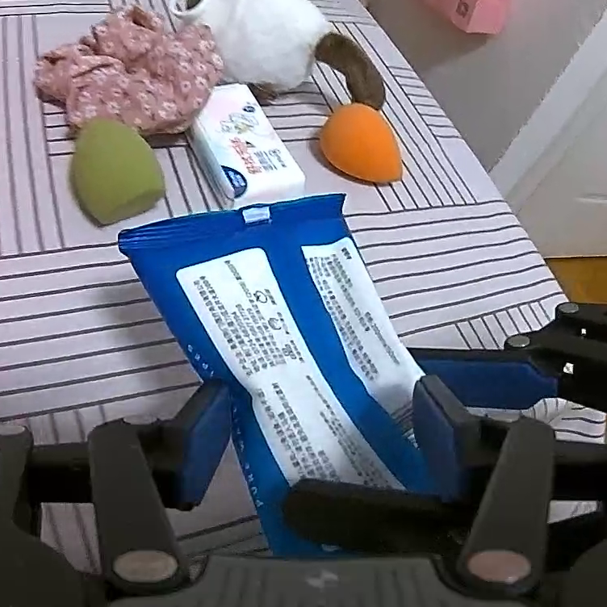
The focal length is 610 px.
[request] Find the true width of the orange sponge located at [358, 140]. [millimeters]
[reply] 42 mm
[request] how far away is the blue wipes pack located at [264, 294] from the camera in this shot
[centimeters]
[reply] 17.6 cm
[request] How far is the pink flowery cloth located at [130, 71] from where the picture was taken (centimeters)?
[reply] 29.9 cm
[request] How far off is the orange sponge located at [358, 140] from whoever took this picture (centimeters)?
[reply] 33.1 cm
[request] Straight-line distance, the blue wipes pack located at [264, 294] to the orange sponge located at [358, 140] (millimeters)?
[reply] 176 mm
